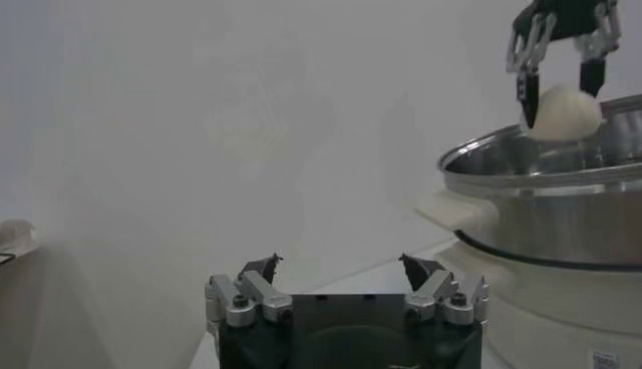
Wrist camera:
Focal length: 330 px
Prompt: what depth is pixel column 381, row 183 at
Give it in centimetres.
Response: Estimated at 64.6 centimetres.

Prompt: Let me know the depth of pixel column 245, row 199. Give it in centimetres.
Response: Pixel column 245, row 199 sits about 60.6 centimetres away.

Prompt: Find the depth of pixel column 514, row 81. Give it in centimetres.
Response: Its depth is about 65.1 centimetres.

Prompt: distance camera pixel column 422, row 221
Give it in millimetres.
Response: Roughly 675 millimetres from the viewpoint.

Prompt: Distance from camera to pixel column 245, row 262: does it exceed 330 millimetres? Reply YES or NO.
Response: YES

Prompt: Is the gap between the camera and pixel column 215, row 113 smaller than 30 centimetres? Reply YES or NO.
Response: NO

